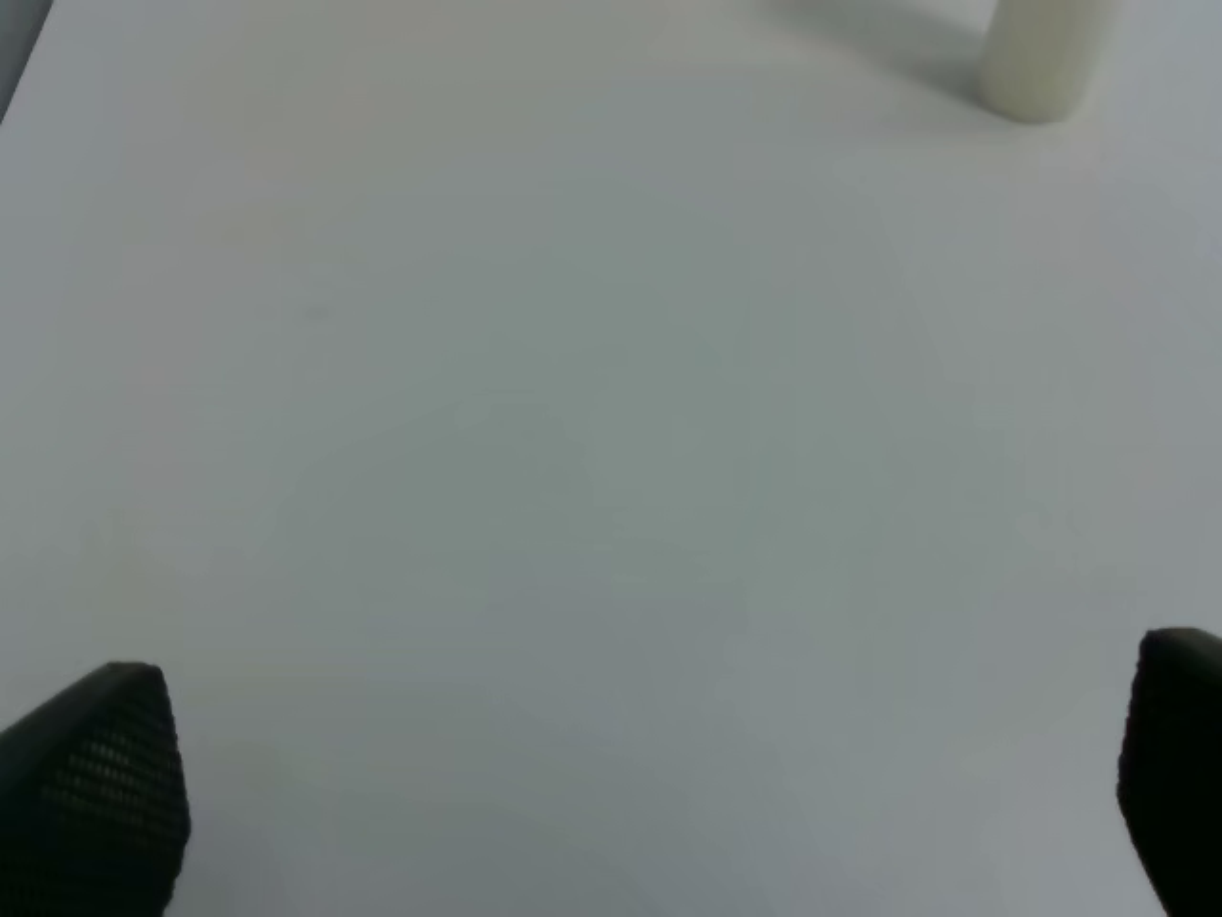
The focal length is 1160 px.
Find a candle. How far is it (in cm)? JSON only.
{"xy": [1047, 52], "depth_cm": 48.8}
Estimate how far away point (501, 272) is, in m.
0.467
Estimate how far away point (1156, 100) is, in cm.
53.1
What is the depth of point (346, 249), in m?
0.471
